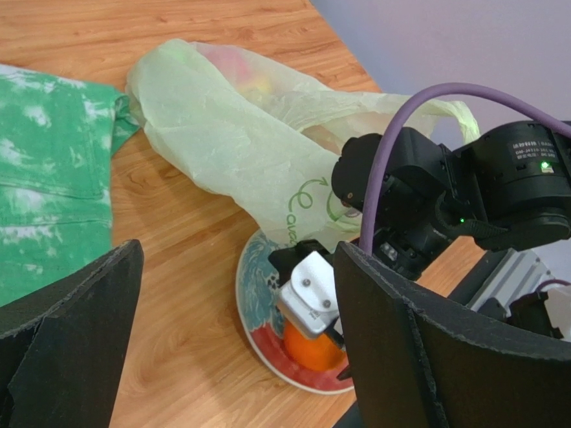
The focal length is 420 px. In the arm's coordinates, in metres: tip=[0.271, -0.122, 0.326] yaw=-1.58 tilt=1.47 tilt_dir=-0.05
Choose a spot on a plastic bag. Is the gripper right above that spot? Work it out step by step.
Plastic bag: at (246, 123)
Where the gripper would land: (102, 388)
Gap right in the image ≈ 0.076 m
Gap up in the image ≈ 0.230 m
Image right, in the arm's axes = (cos(yaw), sin(yaw)) = (cos(-1.58), sin(-1.58)) = (-0.009, -1.000)
Image up, in the arm's axes = (-sin(yaw), cos(yaw)) = (1.000, -0.009)
Move = gap right × image right + gap up × image up = 0.076 × (-0.009, -1.000) + 0.230 × (1.000, -0.009) = (0.229, -0.078) m
Goal = tip + move = (0.271, -0.122) + (0.229, -0.078) = (0.500, -0.200) m
Length of the move = √(0.229² + (-0.078)²) = 0.242 m
Lined up (within 0.02 m)? 0.242 ≥ 0.02, so no
